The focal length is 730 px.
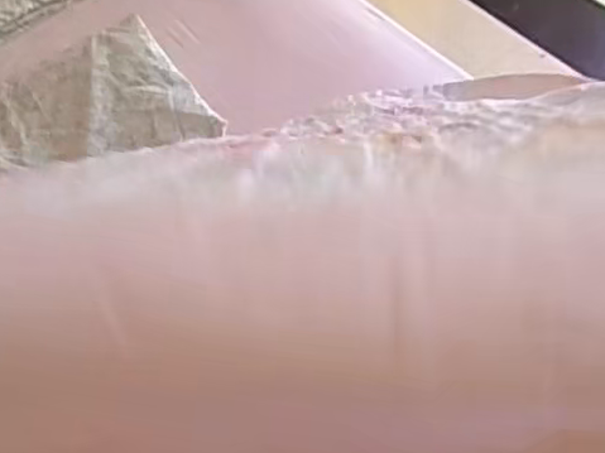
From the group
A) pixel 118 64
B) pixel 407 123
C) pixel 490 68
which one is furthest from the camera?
pixel 490 68

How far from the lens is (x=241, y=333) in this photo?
91.1 centimetres

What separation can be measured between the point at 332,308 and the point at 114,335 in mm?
286

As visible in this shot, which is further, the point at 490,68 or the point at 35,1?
the point at 490,68

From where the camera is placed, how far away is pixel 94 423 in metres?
0.905

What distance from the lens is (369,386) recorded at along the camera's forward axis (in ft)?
2.904

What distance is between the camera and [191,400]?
902 millimetres

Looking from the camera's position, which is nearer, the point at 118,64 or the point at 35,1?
the point at 118,64

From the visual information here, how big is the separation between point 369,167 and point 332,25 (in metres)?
0.663

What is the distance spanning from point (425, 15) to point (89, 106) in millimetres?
1204

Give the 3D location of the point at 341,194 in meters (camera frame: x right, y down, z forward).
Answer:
(0.045, -0.038, 0.895)

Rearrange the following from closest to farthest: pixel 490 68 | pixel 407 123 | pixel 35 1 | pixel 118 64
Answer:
pixel 407 123
pixel 118 64
pixel 35 1
pixel 490 68

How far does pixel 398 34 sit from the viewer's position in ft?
4.605

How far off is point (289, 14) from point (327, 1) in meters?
0.077

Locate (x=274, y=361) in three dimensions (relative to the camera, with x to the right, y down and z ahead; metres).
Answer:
(-0.036, 0.168, 0.904)

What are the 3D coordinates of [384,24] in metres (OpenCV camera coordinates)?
(0.149, -0.380, 1.419)

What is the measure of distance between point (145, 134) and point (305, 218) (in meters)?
0.426

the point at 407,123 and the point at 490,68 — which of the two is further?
the point at 490,68

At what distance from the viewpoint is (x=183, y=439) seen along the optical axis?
889 mm

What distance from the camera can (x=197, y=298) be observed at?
0.924 meters

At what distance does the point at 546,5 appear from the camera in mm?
2207

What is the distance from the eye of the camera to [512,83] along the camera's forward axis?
3.208 ft

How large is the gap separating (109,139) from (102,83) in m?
0.112
